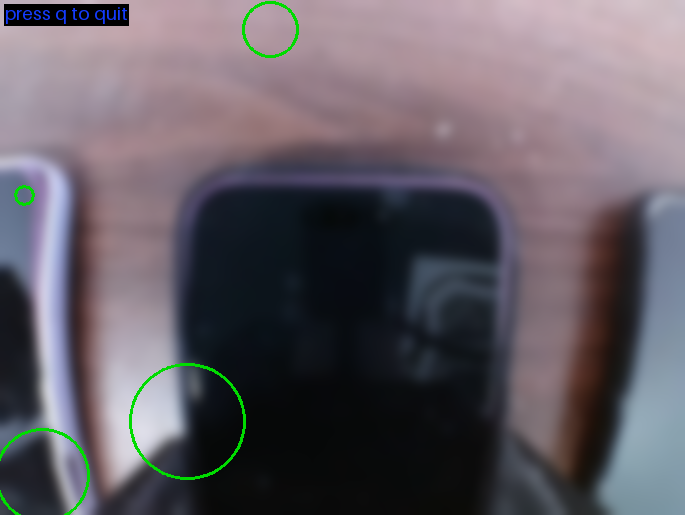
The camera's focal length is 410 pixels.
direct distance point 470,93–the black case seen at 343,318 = 7.1 centimetres
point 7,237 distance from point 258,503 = 10.0 centimetres
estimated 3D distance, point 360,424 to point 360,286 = 3.2 centimetres
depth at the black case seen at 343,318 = 8.6 centimetres
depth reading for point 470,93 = 10.4 centimetres
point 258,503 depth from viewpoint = 8.7 centimetres
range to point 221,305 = 8.7 centimetres
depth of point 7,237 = 8.8 centimetres
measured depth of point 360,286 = 8.6 centimetres
